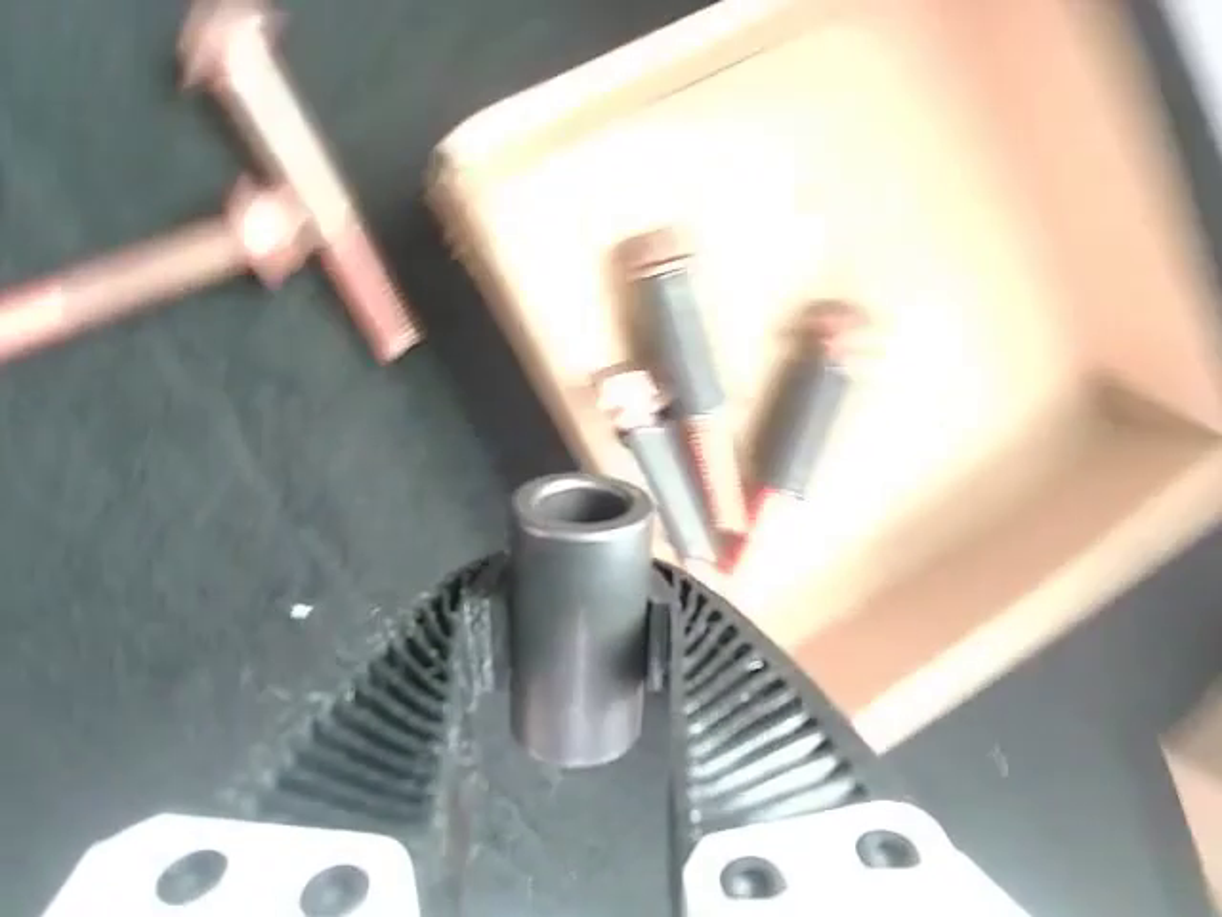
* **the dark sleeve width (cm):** 1.9
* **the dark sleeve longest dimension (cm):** 4.2
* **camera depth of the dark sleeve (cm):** 11.4
